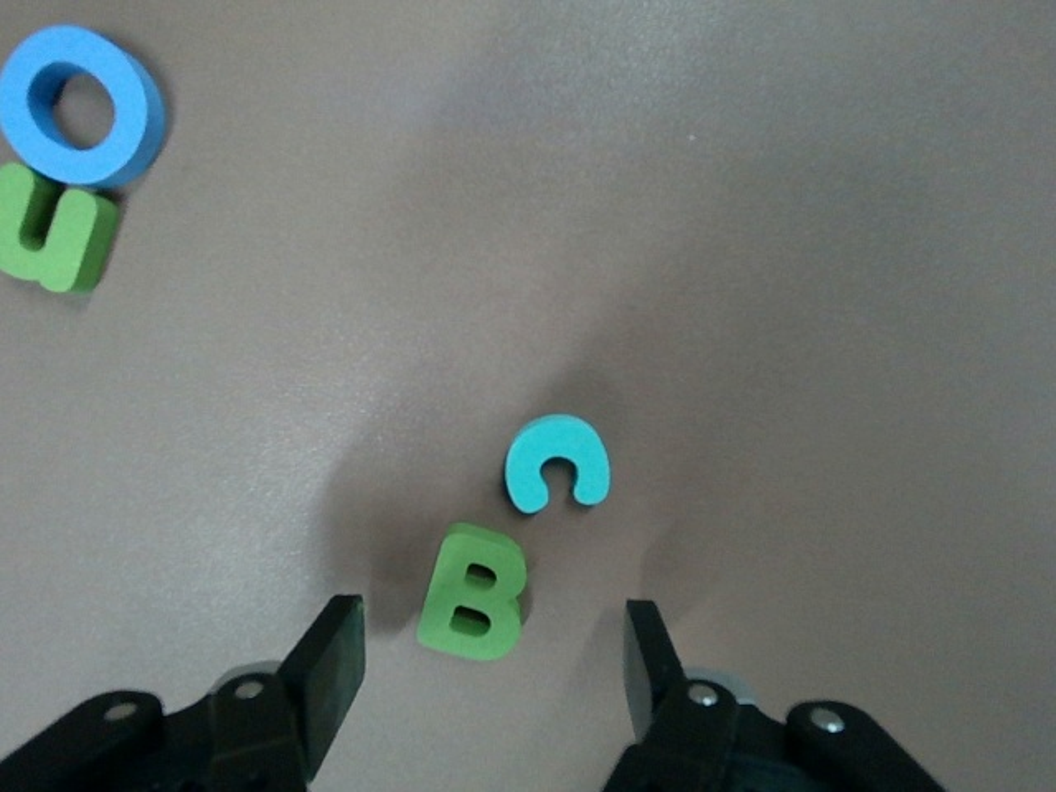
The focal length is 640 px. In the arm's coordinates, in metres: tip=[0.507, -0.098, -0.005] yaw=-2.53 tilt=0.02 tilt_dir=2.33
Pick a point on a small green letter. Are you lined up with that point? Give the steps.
Small green letter: at (471, 614)
Spot straight below the gripper: (493, 644)
Offset right in the picture: about -0.004 m
Offset up in the picture: about 0.009 m
Picture right, in the arm's axes = (cos(yaw), sin(yaw)) = (cos(-2.53), sin(-2.53)) = (-0.819, -0.574)
Picture up, in the arm's axes = (-sin(yaw), cos(yaw)) = (0.574, -0.819)
Move = offset right * picture right + offset up * picture up = -0.004 * (-0.819, -0.574) + 0.009 * (0.574, -0.819) = (0.008, -0.005) m
Target = tip + move = (0.507, -0.098) + (0.008, -0.005) = (0.515, -0.103) m
Length of the move = sqrt(0.008^2 + (-0.005)^2) = 0.009 m
Lined up (within 0.02 m)? 0.009 < 0.02, so yes
